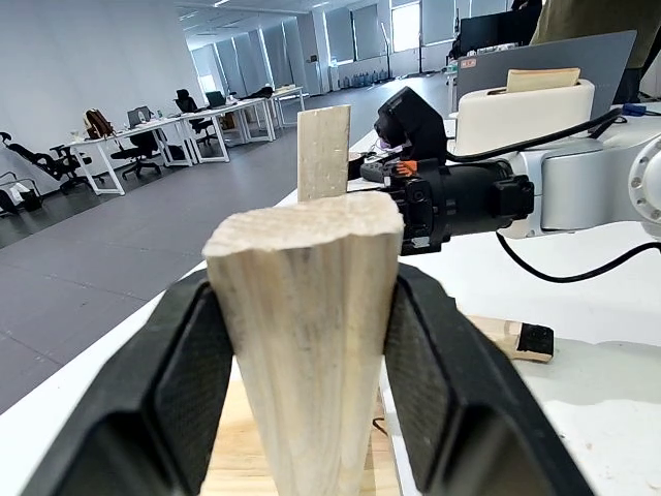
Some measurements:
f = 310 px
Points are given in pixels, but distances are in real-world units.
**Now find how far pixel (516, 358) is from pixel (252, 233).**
29.0 cm

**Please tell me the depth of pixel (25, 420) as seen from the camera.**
32.5 cm

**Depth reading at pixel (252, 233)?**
7.5 cm

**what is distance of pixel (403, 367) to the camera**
7.4 cm

